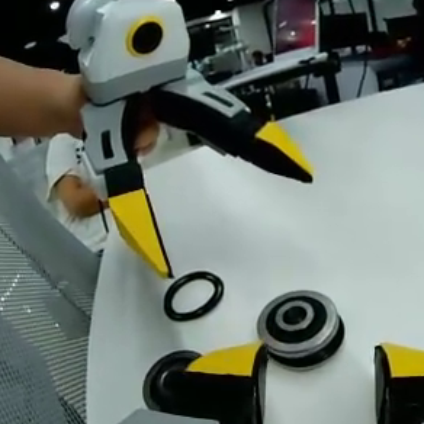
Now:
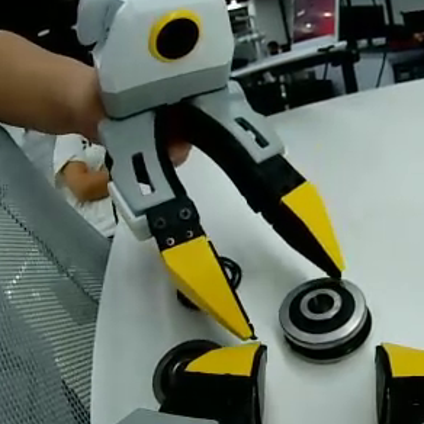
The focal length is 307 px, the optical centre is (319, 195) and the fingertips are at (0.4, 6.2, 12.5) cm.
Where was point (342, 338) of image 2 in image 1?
[315, 347]
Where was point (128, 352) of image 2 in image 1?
[121, 362]
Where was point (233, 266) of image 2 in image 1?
[215, 280]
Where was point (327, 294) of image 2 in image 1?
[301, 306]
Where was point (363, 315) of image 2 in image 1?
[335, 325]
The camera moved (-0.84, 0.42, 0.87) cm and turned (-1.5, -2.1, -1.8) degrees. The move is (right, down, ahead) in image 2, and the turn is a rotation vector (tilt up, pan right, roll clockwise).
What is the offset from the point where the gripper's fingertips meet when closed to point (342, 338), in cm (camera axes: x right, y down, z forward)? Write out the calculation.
Same point in image 1: (315, 347)
Lens distortion: too large to triangulate
Depth ≈ 12.3 cm
Right of the camera ≈ 1.0 cm
Down from the camera ≈ 6.2 cm
From the fingertips = (right, down, depth) - fingertips = (1.0, 6.2, 12.3) - (0.4, 6.2, 12.5) = (0.6, 0.0, -0.2) cm
Between the fingers? yes
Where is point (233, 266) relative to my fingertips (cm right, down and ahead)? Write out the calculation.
Same point in image 1: (215, 280)
Lens distortion: too large to triangulate
Depth ≈ 19.9 cm
Right of the camera ≈ -5.9 cm
Down from the camera ≈ 4.8 cm
From the fingertips = (right, down, depth) - fingertips = (-5.9, 4.8, 19.9) - (0.4, 6.2, 12.5) = (-6.3, -1.4, 7.4) cm
Between the fingers? no
